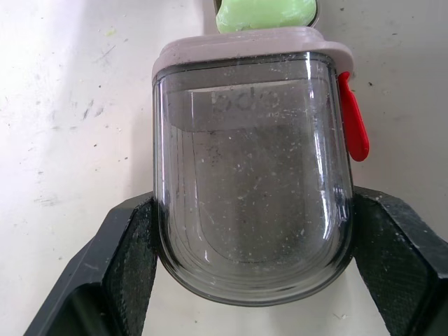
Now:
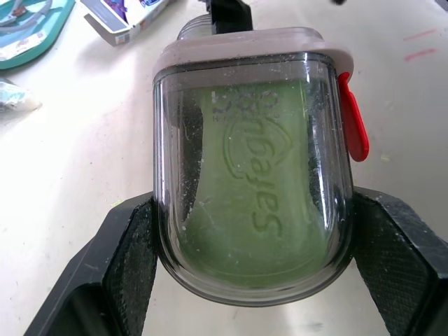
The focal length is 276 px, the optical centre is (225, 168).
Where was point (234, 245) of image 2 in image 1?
moved
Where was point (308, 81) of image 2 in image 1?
moved
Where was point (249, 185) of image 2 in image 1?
moved
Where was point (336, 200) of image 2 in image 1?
moved
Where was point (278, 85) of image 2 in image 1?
moved
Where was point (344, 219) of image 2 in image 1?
on the gripper
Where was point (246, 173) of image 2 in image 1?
moved
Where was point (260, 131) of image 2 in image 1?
moved
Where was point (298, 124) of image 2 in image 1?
moved
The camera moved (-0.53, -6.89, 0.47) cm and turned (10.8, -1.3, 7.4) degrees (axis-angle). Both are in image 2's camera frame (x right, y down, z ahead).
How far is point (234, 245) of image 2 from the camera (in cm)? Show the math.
In image 1: it moved, so can't triangulate
Estimated depth: about 8.1 cm
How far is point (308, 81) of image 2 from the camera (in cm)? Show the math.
In image 1: it moved, so can't triangulate
Estimated depth: about 8.5 cm
